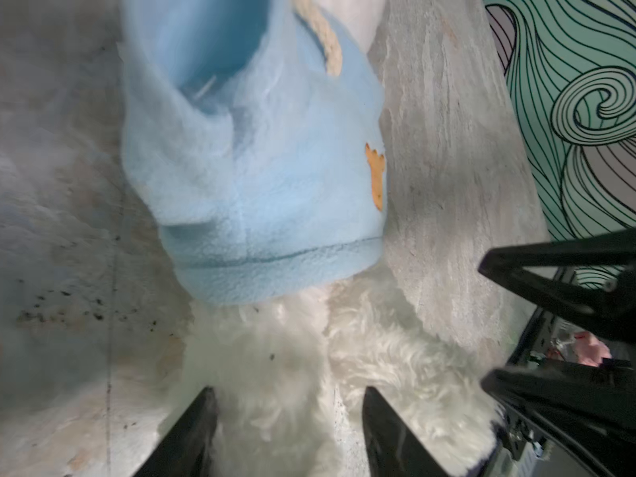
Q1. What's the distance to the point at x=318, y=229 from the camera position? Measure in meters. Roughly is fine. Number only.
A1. 0.10

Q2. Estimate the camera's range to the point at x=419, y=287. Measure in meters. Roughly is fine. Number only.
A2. 0.28

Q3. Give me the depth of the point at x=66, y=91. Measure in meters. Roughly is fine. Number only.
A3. 0.13

